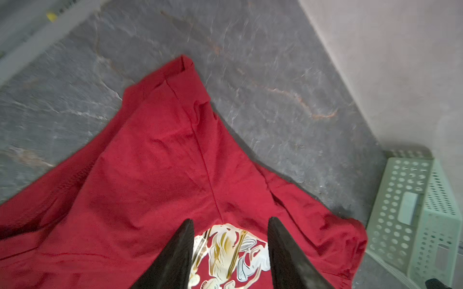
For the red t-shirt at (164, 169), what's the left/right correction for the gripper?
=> Close to 7.2 cm left.
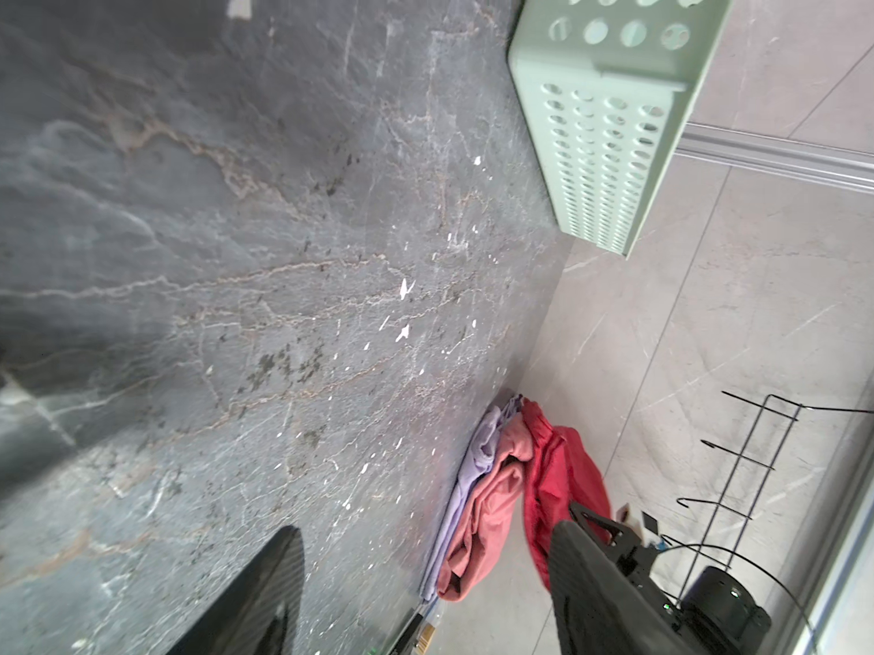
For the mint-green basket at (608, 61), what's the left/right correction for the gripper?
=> Close to 7.6 cm right.
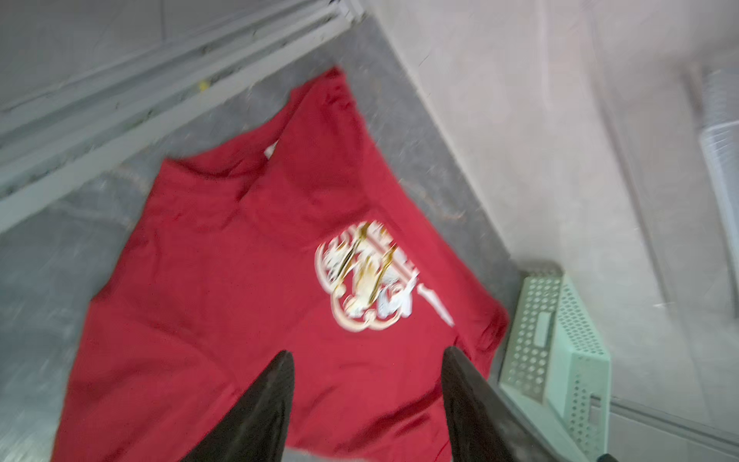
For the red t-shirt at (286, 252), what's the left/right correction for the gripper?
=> Close to 8.8 cm left.
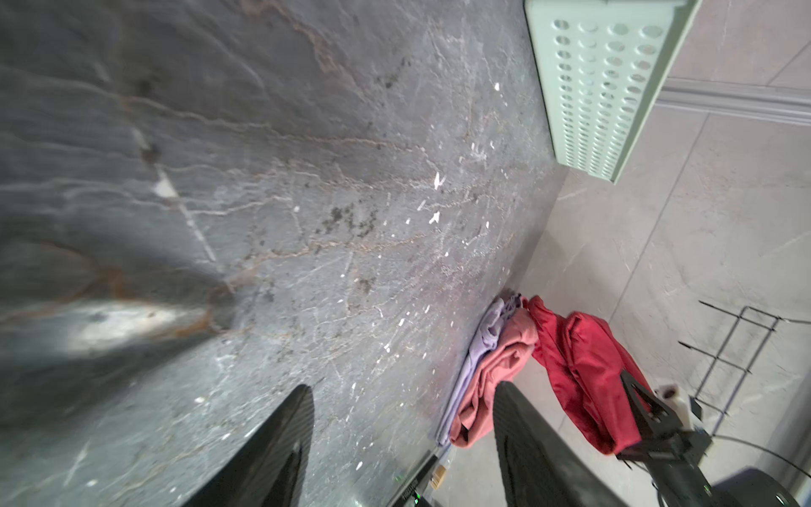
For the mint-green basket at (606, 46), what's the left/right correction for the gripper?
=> Close to 12.3 cm right.
